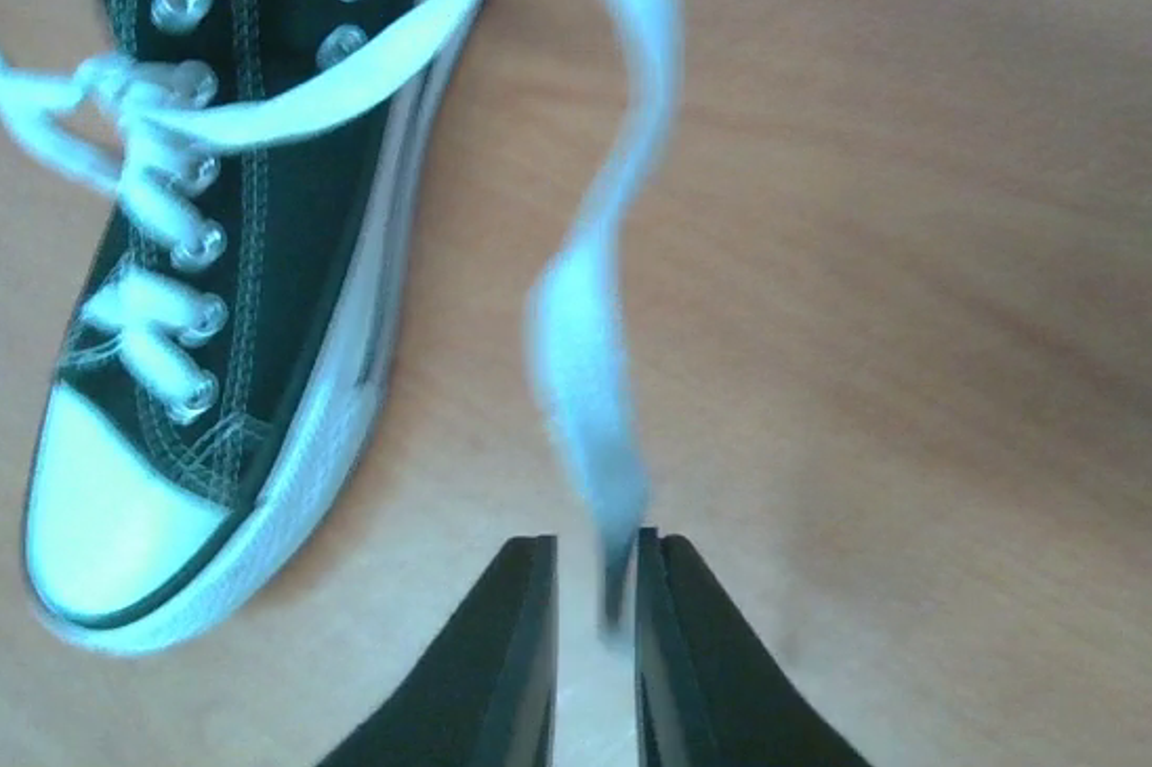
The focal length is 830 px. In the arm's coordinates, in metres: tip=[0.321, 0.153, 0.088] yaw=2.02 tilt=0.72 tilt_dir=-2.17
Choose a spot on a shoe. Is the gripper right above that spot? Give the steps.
Shoe: at (293, 3)
Going straight down, the gripper lands at: (753, 510)
Error right in the image ≈ -0.087 m
Error up in the image ≈ 0.107 m
Image right, in the arm's axes = (cos(yaw), sin(yaw)) = (cos(2.02), sin(2.02)) = (-0.434, 0.901)
Image up, in the arm's axes = (-sin(yaw), cos(yaw)) = (-0.901, -0.434)
Move = error right × image right + error up × image up = -0.087 × (-0.434, 0.901) + 0.107 × (-0.901, -0.434) = (-0.059, -0.125) m
Target = tip + move = (0.321, 0.153) + (-0.059, -0.125) = (0.262, 0.028) m
Distance to move = √((-0.059)² + (-0.125)²) = 0.138 m
Lined up (within 0.02 m)? 0.138 ≥ 0.02, so no
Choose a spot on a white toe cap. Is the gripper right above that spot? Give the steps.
White toe cap: at (110, 528)
Going straight down, the gripper lands at: (753, 510)
Error right in the image ≈ -0.137 m
Error up in the image ≈ -0.007 m
Image right, in the arm's axes = (cos(yaw), sin(yaw)) = (cos(2.02), sin(2.02)) = (-0.434, 0.901)
Image up, in the arm's axes = (-sin(yaw), cos(yaw)) = (-0.901, -0.434)
Move = error right × image right + error up × image up = -0.137 × (-0.434, 0.901) + (-0.007) × (-0.901, -0.434) = (0.066, -0.120) m
Target = tip + move = (0.321, 0.153) + (0.066, -0.120) = (0.387, 0.033) m
Distance to move = √(0.066² + (-0.120)²) = 0.137 m
Lined up (within 0.02 m)? 0.137 ≥ 0.02, so no
